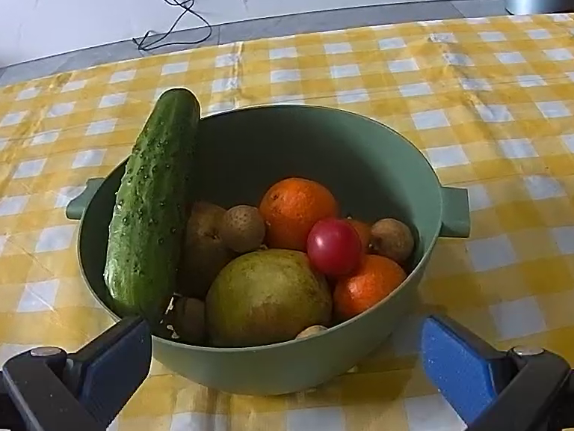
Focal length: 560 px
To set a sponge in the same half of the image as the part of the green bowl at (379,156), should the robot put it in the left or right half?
Right
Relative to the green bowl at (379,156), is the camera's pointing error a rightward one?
No
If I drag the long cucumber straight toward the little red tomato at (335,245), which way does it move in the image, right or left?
Right
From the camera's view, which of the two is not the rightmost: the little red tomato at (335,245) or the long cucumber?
The long cucumber
